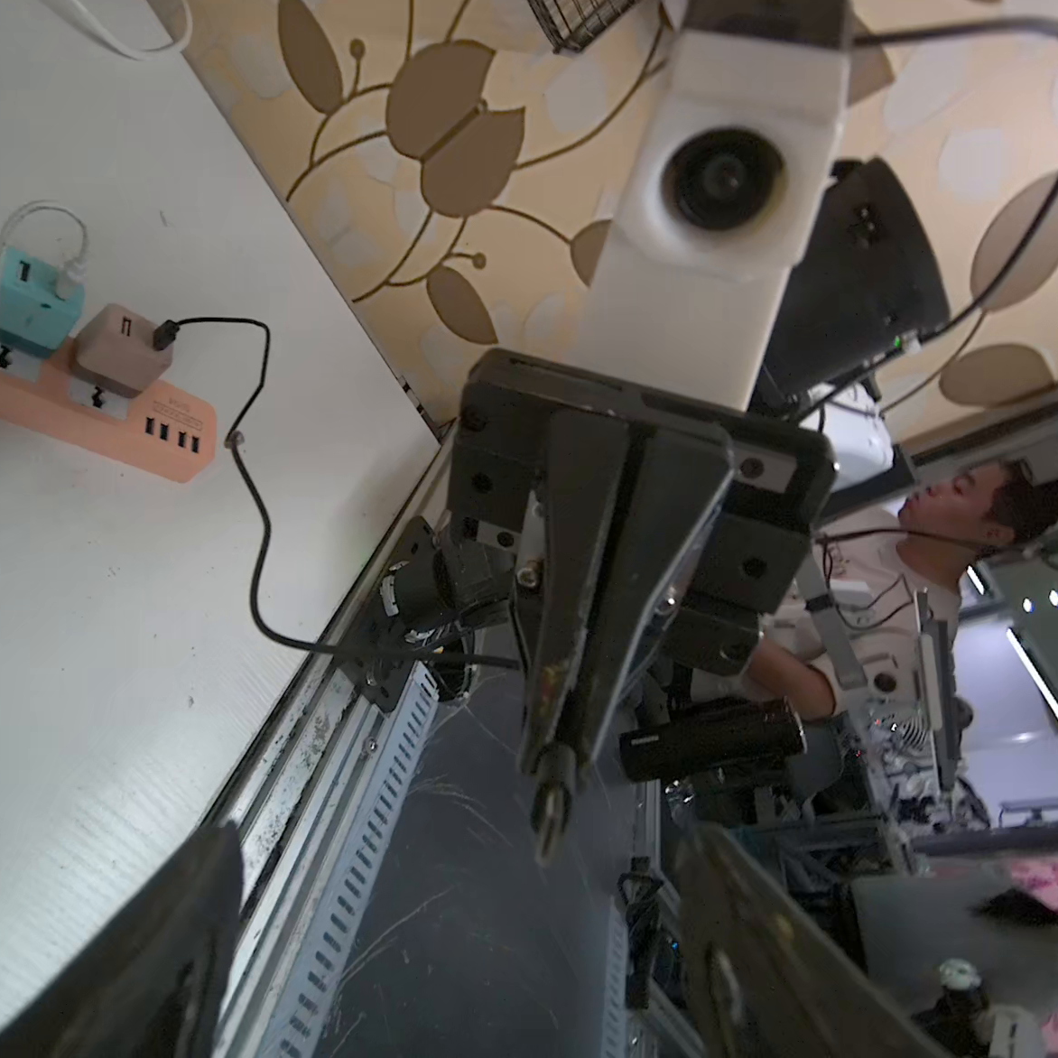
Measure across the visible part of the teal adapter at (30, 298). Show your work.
Physical span ≈ 4.7 cm
Edge pixels: (9, 345), (48, 263)
Apparent span = √((48 − 9)² + (345 − 263)²) = 91 px
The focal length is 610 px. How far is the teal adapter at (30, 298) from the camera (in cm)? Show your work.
Depth = focal length × physical span ÷ apparent span = 610 × 4.7 ÷ 91 = 31.5 cm
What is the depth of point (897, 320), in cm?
20.2
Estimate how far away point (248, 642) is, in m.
0.427
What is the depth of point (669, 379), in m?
0.167
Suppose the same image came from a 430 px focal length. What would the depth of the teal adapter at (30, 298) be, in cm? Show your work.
Depth = focal length × physical span ÷ apparent span = 430 × 4.7 ÷ 91 = 22.2 cm
